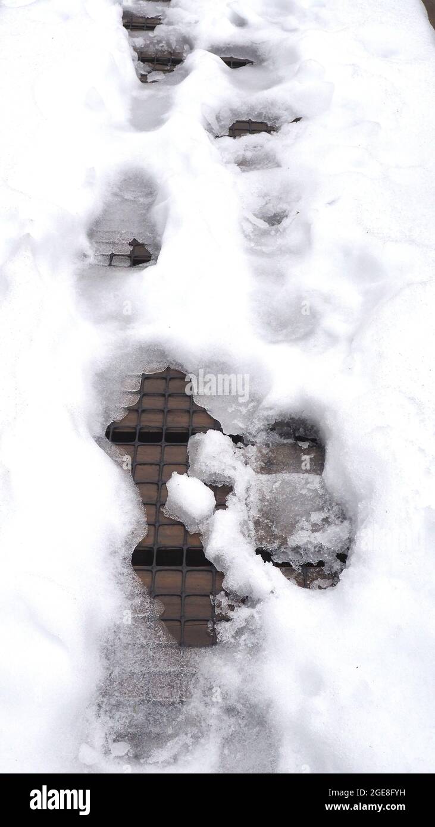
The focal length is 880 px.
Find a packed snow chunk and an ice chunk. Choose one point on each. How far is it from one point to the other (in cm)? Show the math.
Packed snow chunk: at (215, 458), depth ≈ 96.1 cm
Ice chunk: at (188, 500), depth ≈ 92.6 cm
Difference across the image ≈ 5.1 cm
Depth difference = 96.1 − 92.6 = 3.5 cm
Distance = √(difference across the image² + depth difference²) = √(5.1² + 3.5²) = 6.2 cm
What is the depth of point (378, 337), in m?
1.01
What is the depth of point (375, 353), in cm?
100.1
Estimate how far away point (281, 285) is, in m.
1.12
